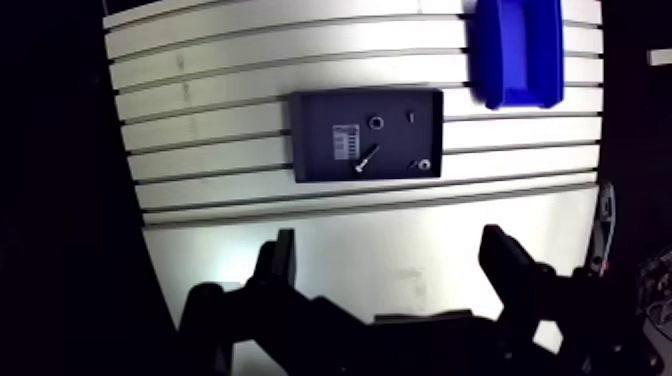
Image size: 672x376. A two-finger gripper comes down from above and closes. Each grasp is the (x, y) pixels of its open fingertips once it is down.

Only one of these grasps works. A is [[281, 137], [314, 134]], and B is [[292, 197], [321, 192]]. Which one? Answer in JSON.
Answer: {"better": "A", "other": "misses"}

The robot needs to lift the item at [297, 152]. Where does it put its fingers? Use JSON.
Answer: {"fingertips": [[286, 140], [309, 137]]}

